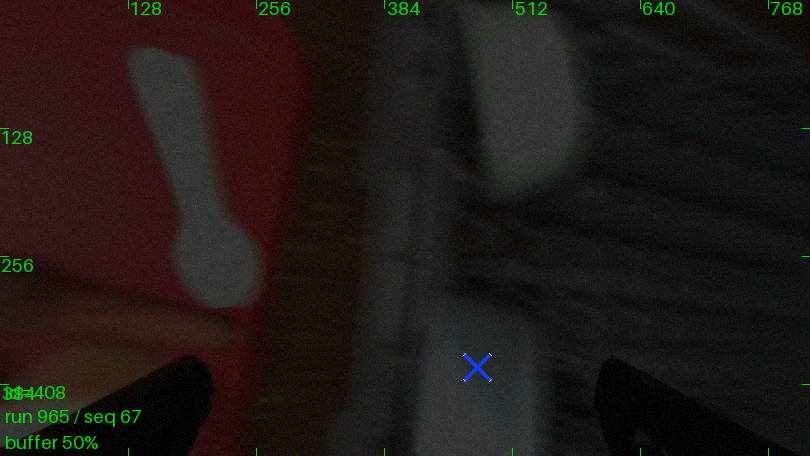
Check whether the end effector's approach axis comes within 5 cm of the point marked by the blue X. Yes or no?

No

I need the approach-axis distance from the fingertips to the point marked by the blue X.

The point marked by the blue X is 7.1 cm ahead.

